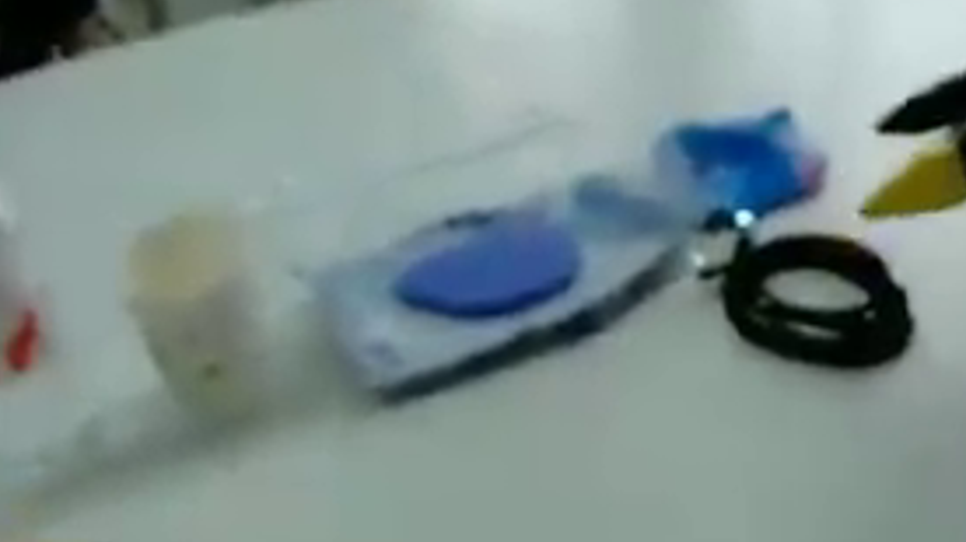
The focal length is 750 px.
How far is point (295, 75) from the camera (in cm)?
70.9
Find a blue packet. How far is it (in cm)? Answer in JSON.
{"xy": [743, 162], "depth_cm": 50.3}
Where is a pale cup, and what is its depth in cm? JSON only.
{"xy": [194, 305], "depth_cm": 27.1}
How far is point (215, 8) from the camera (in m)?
2.714
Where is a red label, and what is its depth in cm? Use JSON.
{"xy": [19, 344], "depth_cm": 23.8}
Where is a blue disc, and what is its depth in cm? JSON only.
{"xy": [491, 274], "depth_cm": 39.5}
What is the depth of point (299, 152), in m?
0.555
